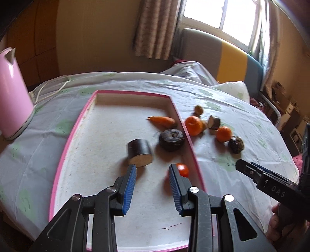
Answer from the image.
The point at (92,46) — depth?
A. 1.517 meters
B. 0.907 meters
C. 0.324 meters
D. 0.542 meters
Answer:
B. 0.907 meters
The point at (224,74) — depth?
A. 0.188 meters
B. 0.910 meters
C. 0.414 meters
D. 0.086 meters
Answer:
B. 0.910 meters
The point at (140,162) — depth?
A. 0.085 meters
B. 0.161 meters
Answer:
B. 0.161 meters
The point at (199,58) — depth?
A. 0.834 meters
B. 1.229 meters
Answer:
A. 0.834 meters
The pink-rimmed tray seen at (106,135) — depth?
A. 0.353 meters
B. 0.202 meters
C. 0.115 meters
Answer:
B. 0.202 meters
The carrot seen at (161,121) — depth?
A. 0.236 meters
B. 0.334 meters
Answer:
A. 0.236 meters
